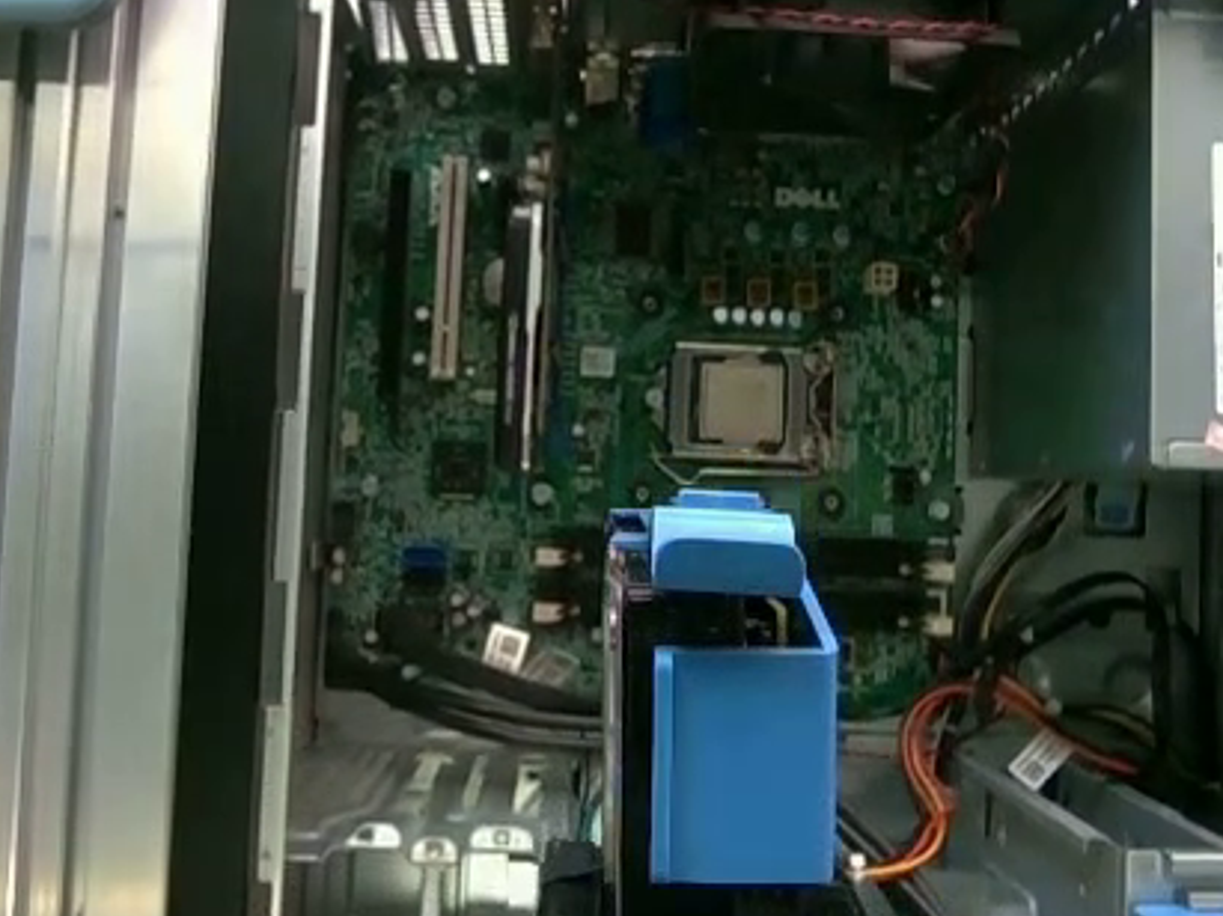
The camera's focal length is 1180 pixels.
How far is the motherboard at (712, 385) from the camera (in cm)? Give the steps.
True size ≈ 24.2 cm
Endpoints: (341, 371), (957, 395)
Apparent size = sqrt((957 - 341)^2 + (395 - 371)^2) = 616 px
Distance = focal length * true size / apparent size = 1180 * 24.2 / 616 = 46.4 cm
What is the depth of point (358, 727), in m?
0.46
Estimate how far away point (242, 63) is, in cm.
30.5
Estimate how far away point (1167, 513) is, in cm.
47.9
